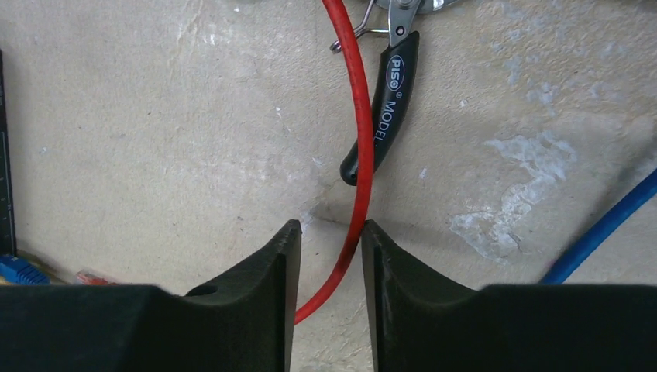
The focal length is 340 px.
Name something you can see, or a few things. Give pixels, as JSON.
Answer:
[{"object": "red cable", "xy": [358, 116]}]

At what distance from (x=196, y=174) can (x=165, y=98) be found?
0.04 meters

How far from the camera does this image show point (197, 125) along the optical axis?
155mm

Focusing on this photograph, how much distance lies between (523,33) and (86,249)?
9.99 inches

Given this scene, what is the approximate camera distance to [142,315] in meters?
0.03

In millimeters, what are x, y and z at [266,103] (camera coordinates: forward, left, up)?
(144, 29, 37)

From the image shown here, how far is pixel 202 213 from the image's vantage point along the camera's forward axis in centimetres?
17.5

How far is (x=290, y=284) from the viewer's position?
0.09 m

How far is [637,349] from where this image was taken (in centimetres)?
3.0

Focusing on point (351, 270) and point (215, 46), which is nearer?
point (215, 46)

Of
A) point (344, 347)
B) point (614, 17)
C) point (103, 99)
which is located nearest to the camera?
point (614, 17)

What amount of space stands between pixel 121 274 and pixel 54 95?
0.358ft

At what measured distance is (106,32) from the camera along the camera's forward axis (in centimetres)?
14.6

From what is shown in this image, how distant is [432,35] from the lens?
0.12 metres

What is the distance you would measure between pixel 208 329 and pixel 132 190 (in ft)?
0.55

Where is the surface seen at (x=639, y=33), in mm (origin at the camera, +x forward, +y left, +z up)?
(107, -98, 50)

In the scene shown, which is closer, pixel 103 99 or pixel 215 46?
pixel 215 46

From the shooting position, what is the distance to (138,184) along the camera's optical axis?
0.18m
